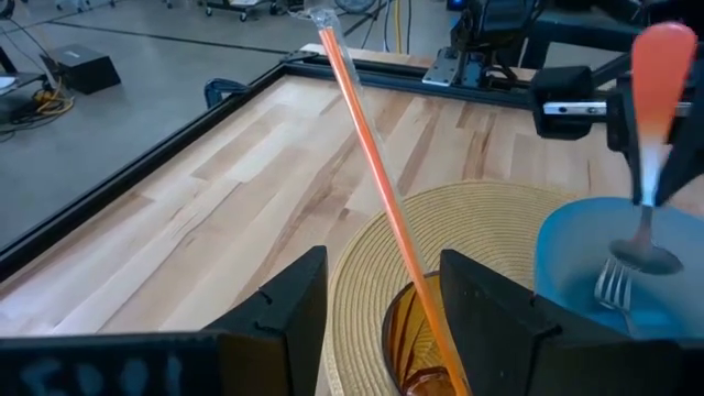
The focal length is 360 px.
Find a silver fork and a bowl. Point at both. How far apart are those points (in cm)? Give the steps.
Silver fork: pixel (612, 289), depth ~ 33.9 cm
Bowl: pixel (595, 220), depth ~ 33.1 cm
Offset across the image ~ 7.1 cm
Depth offset = 33.9 - 33.1 = 0.8 cm
Total distance = sqrt(offset across the image**2 + depth offset**2) = sqrt(7.1**2 + 0.8**2) = 7.1 cm
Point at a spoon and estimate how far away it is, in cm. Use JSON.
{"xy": [666, 44], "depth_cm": 21.3}
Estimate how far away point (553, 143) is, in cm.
60.2
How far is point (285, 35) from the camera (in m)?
4.538
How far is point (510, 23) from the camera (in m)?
0.570
